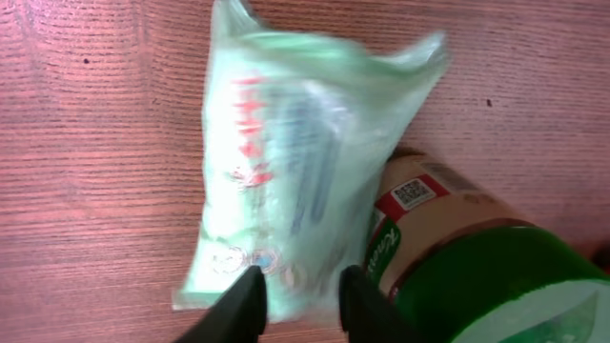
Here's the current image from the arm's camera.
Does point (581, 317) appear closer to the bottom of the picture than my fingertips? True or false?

True

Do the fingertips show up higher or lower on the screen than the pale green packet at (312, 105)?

Lower

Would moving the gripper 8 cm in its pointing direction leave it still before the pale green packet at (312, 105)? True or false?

False

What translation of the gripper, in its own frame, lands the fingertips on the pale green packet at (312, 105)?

Right by 0.3 cm / up by 4.5 cm / forward by 3.8 cm

